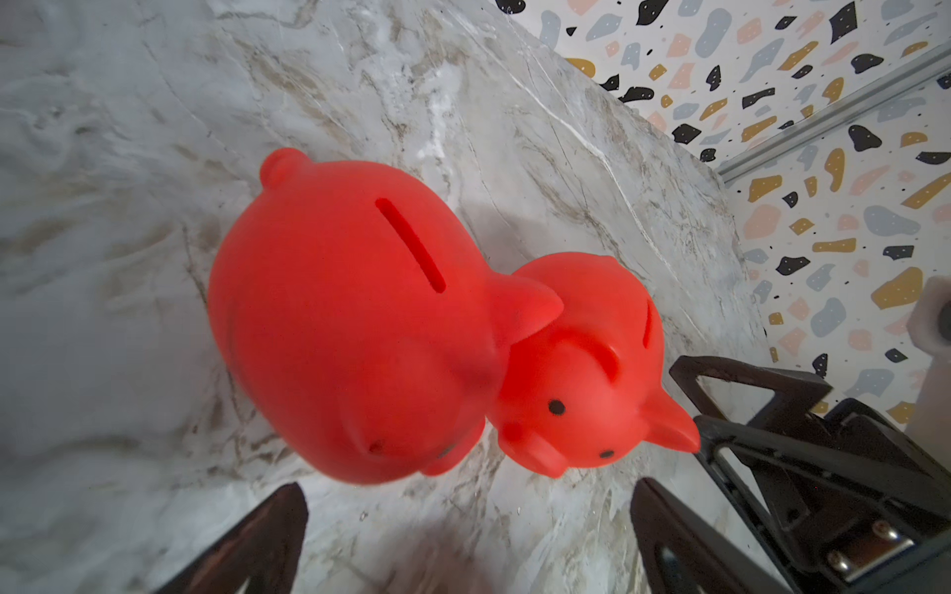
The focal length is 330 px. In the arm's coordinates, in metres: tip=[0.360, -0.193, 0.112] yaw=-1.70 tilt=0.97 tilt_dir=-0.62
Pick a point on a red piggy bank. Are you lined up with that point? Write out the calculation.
Red piggy bank: at (368, 322)
Where the gripper would land if lowered vertically: (361, 471)
Offset right in the picture ≈ -0.035 m, after correcting for the viewing angle (in raw pixels, the point is right of the landing spot)
Offset up in the picture ≈ 0.042 m
Picture right, in the arm's axes = (cos(yaw), sin(yaw)) = (cos(-1.70), sin(-1.70)) = (-0.129, -0.992)
Picture up, in the arm's axes = (-sin(yaw), cos(yaw)) = (0.992, -0.129)
Move = offset right × picture right + offset up × picture up = -0.035 × (-0.129, -0.992) + 0.042 × (0.992, -0.129) = (0.046, 0.029) m
Target = tip + move = (0.360, -0.193) + (0.046, 0.029) = (0.406, -0.164) m
Distance to move = √(0.046² + 0.029²) = 0.054 m
Lined up (within 0.02 m)? 0.054 ≥ 0.02, so no
